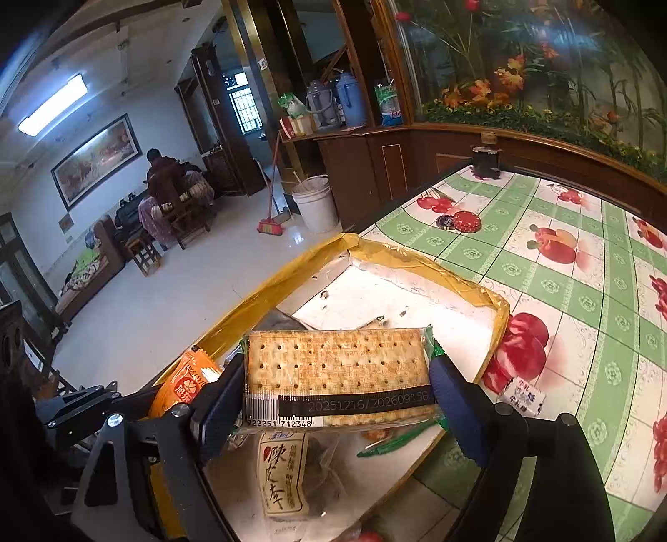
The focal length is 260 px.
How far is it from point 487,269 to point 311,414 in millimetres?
233

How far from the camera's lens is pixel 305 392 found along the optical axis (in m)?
0.097

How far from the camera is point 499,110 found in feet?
2.477

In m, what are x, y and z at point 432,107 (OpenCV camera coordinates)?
(0.463, -0.904, 0.996)

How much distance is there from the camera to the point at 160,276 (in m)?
2.245

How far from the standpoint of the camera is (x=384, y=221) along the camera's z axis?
0.328 metres

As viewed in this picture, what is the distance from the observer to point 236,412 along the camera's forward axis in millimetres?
85

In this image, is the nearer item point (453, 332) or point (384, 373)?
point (384, 373)

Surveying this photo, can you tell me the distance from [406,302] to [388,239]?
11.2 centimetres

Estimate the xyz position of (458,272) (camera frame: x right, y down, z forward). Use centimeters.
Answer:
(12.3, -1.5, 24.7)

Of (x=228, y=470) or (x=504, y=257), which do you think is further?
(x=504, y=257)

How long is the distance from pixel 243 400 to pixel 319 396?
3.1cm

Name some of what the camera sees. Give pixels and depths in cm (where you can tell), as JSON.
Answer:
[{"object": "red lid", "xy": [465, 221], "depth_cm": 29.4}, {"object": "dark jar", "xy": [485, 161], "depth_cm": 39.0}, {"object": "clear-wrapped cracker pack", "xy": [337, 367]}, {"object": "small white candy", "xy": [523, 396], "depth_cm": 12.7}, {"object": "green fruit-print cloth", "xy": [583, 292]}]

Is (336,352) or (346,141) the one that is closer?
(336,352)

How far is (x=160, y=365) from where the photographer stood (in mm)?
1287

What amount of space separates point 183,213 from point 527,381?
3.170 meters

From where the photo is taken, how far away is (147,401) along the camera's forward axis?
0.398ft

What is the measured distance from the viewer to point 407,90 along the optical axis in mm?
976
